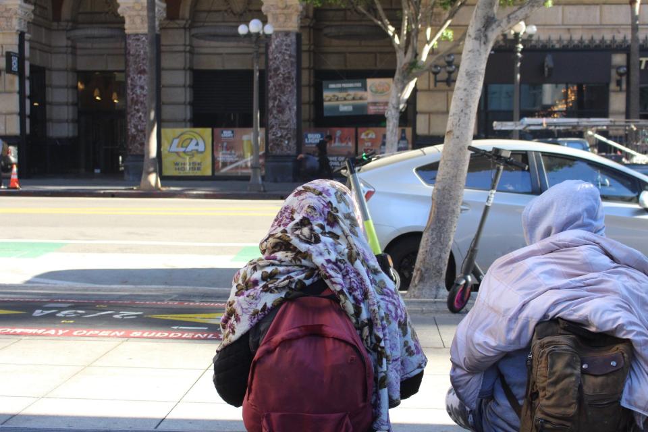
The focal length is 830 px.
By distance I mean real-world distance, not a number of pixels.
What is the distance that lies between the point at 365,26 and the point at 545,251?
27856mm

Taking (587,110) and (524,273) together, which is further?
(587,110)

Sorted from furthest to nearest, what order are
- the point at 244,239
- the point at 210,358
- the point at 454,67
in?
the point at 454,67 → the point at 244,239 → the point at 210,358

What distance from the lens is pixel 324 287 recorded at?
270 centimetres

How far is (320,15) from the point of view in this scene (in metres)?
30.7

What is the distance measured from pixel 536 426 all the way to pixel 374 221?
20.4 feet

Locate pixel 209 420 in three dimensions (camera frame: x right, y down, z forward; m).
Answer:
(-0.65, 1.16, 4.70)

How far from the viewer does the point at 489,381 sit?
2951 millimetres

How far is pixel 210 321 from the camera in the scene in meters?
7.43

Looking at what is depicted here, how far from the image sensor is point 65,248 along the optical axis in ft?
40.0

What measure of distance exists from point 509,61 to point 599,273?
25.1 metres

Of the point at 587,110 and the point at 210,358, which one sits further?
the point at 587,110

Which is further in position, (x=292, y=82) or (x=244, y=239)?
(x=292, y=82)

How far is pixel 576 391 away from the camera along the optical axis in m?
2.42

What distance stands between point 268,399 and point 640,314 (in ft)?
3.91

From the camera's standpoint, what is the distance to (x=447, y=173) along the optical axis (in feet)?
26.2

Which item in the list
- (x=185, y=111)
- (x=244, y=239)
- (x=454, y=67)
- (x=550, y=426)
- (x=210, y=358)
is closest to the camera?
(x=550, y=426)

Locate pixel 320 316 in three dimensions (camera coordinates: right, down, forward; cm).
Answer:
(-1, 31, 258)

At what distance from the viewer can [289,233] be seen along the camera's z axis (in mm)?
2771

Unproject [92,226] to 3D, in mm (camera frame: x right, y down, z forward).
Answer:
(-4114, 186, 14734)

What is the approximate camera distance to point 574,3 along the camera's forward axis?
2648cm

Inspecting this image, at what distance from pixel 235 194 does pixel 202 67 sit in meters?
9.02

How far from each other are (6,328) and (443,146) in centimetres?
441
